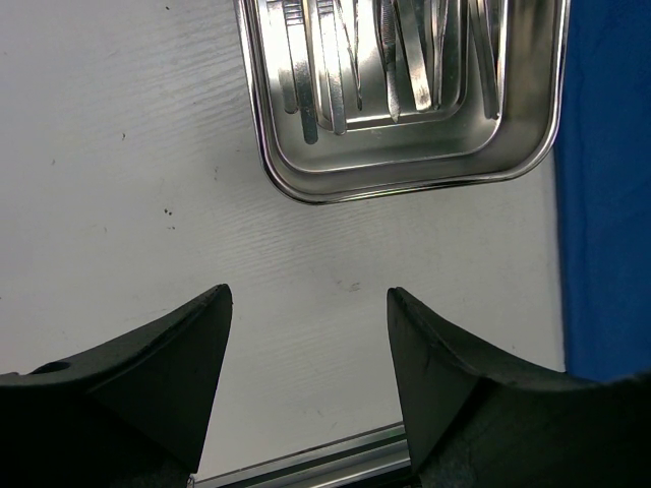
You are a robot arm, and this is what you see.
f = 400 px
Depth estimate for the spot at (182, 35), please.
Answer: The depth is 8.6 in.
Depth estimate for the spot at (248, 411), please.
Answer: The depth is 12.6 in.
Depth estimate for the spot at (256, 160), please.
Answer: The depth is 9.8 in.
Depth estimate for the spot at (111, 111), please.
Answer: The depth is 9.1 in.
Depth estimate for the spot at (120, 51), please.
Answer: The depth is 8.7 in.
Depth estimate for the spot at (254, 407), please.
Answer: The depth is 12.6 in.
